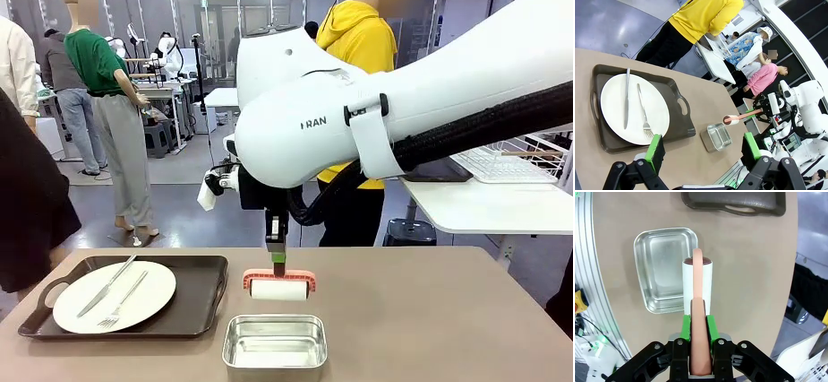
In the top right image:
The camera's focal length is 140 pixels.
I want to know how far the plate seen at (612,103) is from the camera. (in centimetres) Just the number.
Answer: 36.9
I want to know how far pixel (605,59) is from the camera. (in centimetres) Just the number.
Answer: 43.6
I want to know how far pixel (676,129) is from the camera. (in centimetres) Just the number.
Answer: 54.3
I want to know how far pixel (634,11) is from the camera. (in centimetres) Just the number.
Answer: 240.6
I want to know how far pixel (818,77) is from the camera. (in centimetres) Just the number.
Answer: 292.9
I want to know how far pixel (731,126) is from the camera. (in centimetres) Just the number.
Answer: 94.4
